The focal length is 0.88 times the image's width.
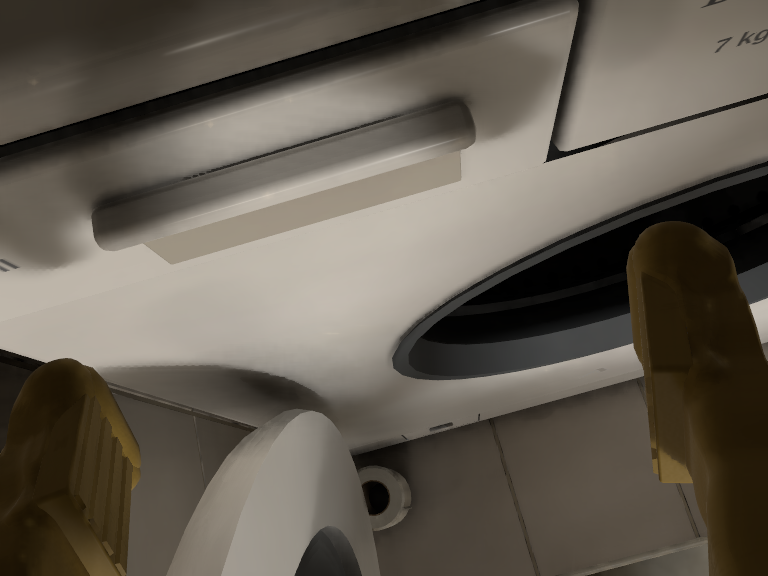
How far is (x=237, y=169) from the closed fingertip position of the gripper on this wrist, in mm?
54

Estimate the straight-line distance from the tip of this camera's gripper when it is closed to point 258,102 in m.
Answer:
0.056

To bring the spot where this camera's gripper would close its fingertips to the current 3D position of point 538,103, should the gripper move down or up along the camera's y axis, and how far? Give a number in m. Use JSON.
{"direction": "up", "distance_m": 0.058}

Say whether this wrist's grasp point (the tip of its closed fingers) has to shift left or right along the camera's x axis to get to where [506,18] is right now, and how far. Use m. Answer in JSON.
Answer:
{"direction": "right", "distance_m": 0.028}

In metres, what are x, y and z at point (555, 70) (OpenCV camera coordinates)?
(0.039, -0.050, 0.155)

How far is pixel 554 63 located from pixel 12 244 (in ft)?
0.447

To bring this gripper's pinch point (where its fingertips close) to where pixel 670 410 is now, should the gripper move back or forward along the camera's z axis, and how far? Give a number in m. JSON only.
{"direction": "back", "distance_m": 0.040}

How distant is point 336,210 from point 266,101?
0.055 metres

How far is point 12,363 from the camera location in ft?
1.216

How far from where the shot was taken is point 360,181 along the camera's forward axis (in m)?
0.179

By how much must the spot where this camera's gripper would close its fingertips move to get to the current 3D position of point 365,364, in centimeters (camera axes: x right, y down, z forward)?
(-0.8, 3.3, 27.3)

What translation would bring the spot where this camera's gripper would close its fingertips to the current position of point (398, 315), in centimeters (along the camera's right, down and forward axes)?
(1.0, 0.0, 19.0)

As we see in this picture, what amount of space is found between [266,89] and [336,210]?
56 mm

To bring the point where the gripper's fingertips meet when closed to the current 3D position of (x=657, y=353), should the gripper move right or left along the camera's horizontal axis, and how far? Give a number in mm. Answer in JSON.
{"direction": "right", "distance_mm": 42}

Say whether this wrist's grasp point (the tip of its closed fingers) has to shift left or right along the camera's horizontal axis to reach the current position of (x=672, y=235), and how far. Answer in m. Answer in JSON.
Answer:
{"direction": "right", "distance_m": 0.052}

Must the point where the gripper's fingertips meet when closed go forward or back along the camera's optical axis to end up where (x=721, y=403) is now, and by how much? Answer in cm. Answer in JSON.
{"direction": "back", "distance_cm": 5.0}

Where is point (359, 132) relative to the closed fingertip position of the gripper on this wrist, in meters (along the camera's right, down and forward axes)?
(-0.002, -0.048, 0.020)

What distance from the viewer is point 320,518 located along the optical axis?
1.266 feet

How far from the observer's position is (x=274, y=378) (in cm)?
38.2

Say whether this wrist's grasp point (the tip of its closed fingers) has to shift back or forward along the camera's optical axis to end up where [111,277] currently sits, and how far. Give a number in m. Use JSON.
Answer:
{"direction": "forward", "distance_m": 0.063}
